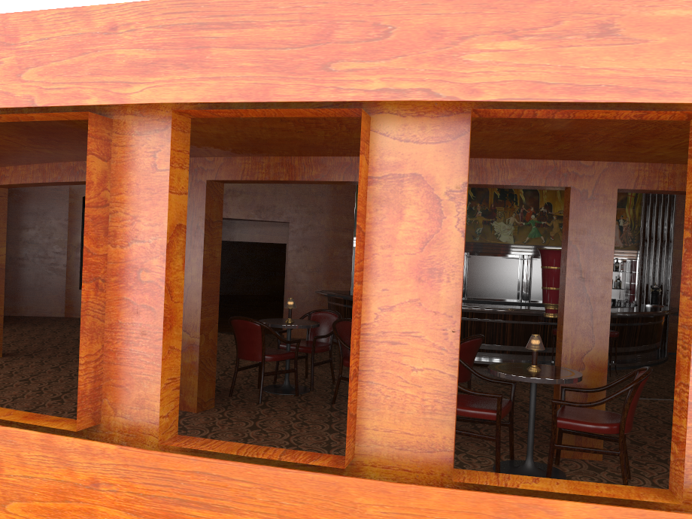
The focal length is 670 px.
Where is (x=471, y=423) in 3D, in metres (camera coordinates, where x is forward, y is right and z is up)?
(5.93, 1.13, -1.47)

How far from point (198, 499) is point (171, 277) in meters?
0.95

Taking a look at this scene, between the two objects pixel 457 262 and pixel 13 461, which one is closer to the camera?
pixel 457 262

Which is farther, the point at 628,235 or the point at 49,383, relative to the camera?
the point at 628,235

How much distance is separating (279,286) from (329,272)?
13837 mm

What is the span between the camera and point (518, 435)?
559 centimetres

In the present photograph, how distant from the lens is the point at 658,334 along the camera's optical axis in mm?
13045

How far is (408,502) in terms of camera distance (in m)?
2.54

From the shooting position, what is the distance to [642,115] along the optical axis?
98.8 inches

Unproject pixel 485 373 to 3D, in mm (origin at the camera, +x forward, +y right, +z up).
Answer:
(10879, 2290, -1869)

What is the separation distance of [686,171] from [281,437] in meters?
3.67

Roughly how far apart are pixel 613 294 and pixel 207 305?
37.1 ft

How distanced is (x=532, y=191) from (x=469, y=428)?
31.7 ft

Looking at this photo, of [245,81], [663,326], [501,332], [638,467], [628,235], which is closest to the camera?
[245,81]

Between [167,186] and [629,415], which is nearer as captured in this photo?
[167,186]

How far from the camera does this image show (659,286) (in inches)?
562

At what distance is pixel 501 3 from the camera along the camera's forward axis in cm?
247

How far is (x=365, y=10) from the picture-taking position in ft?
8.48

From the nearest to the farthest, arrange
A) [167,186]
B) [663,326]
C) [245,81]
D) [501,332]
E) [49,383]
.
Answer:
[245,81] → [167,186] → [49,383] → [501,332] → [663,326]

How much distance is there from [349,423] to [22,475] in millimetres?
1562

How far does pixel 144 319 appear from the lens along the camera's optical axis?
3096 millimetres

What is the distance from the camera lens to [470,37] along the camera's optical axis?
2.50 meters

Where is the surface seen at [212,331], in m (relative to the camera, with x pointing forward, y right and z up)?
(6.05, -1.21, -0.65)
